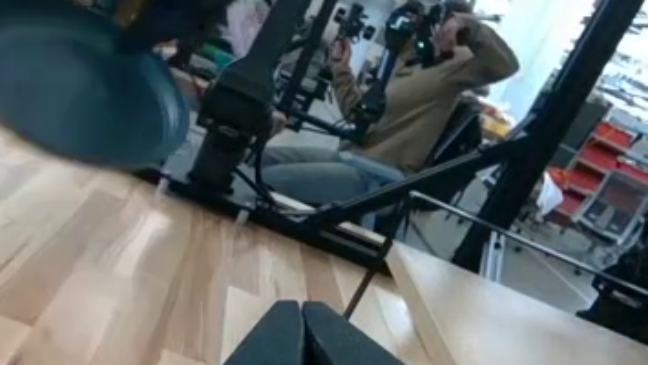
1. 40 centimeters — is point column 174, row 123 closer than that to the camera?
no
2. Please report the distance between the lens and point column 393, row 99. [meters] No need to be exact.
about 2.23 meters
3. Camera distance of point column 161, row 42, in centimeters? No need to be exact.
about 52 centimeters
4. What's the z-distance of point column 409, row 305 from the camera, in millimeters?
about 320 millimeters
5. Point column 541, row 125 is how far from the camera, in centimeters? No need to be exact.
about 78 centimeters
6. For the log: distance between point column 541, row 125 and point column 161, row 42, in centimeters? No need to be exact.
about 49 centimeters
